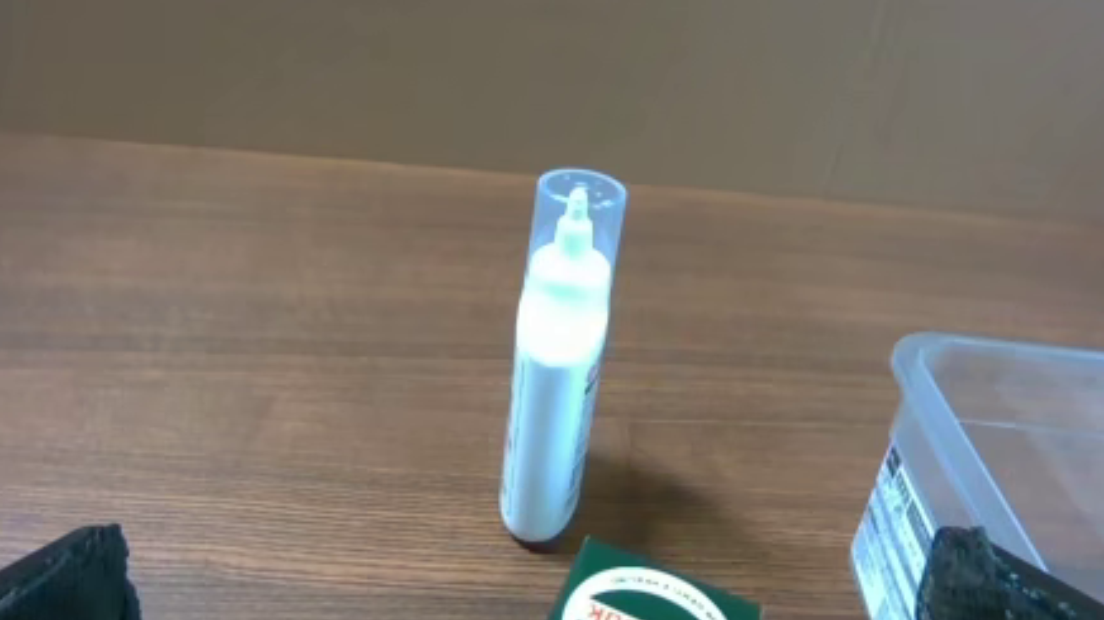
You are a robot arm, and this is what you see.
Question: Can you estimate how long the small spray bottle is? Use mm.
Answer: 142 mm

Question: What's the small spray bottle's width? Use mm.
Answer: 28 mm

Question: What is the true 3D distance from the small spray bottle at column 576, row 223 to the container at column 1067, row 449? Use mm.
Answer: 209 mm

